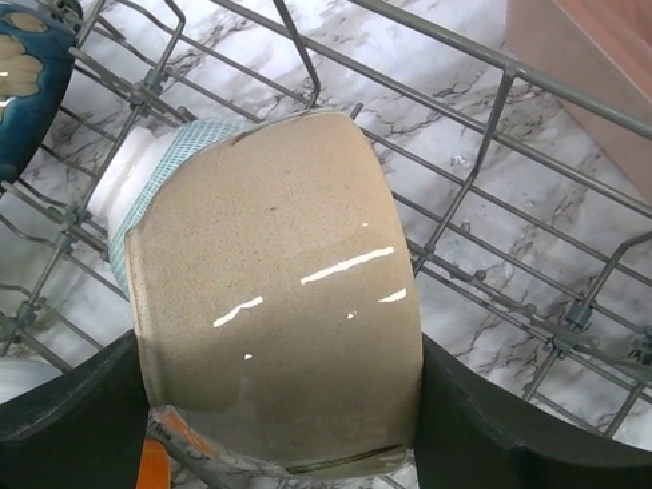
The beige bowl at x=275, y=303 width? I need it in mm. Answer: About 69 mm.
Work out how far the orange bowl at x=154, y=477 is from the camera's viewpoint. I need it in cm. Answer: The orange bowl at x=154, y=477 sits about 28.0 cm away.
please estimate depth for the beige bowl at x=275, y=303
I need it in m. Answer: Looks like 0.120 m.
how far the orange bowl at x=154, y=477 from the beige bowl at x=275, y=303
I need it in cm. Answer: It's about 20.3 cm.
